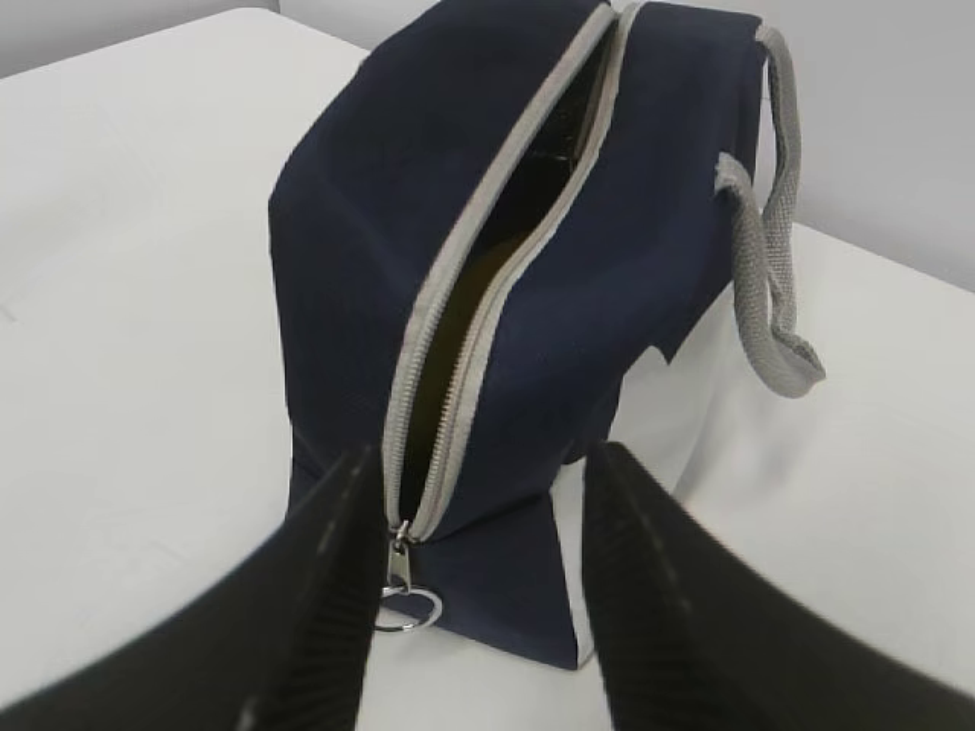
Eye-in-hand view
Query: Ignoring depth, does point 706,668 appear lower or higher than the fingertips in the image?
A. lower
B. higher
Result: A.
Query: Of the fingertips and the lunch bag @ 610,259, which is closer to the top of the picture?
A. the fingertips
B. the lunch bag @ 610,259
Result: B.
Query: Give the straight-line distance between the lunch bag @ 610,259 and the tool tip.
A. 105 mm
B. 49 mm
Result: A.
